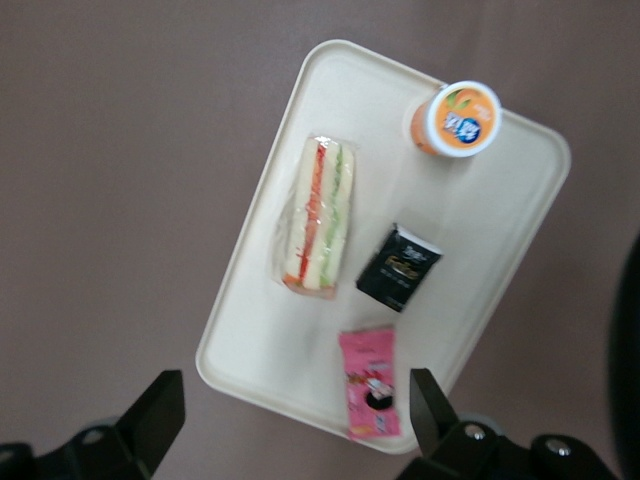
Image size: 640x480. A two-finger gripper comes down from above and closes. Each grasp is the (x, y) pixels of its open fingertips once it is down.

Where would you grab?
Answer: [[279, 210], [355, 232]]

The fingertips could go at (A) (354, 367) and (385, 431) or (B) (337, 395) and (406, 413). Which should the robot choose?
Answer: B

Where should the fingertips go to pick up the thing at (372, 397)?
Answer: [[335, 376], [402, 372]]

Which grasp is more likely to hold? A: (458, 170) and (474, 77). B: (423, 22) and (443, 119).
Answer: A

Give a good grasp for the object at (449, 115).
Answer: [[441, 76], [460, 168]]

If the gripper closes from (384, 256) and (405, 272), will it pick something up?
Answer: No

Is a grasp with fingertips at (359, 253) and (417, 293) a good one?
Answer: Yes

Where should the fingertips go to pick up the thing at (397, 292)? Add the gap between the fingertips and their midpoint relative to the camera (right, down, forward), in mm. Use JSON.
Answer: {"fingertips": [[363, 245], [425, 283]], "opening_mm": 74, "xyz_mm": [71, 24, 387]}

